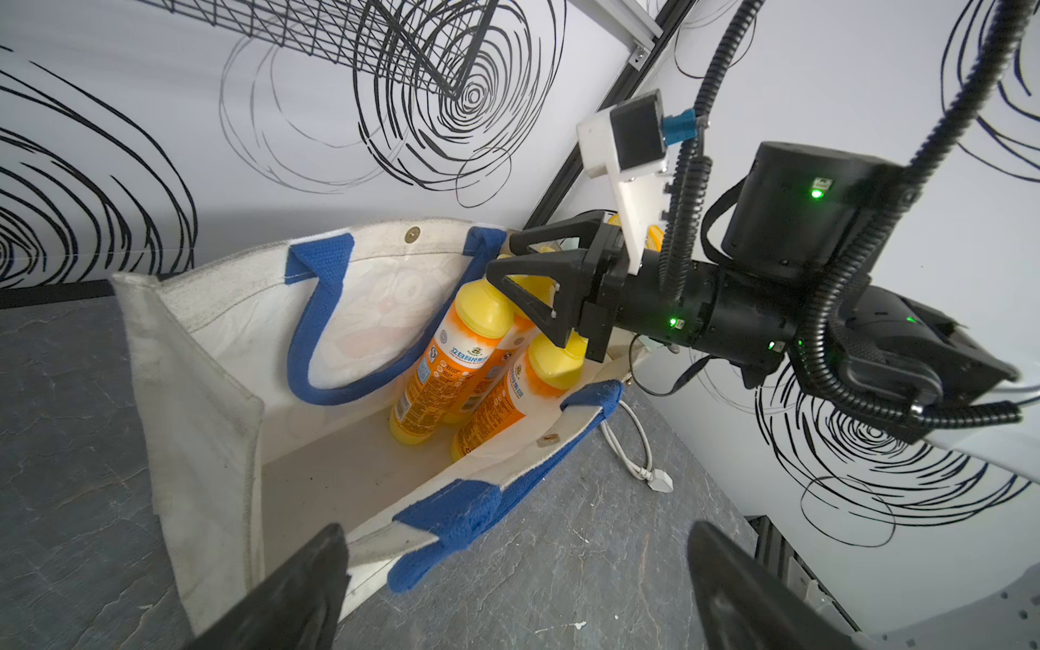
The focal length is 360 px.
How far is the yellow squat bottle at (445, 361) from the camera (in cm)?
32.0
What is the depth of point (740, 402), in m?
0.677
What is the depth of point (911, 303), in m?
0.242
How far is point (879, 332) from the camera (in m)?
0.207
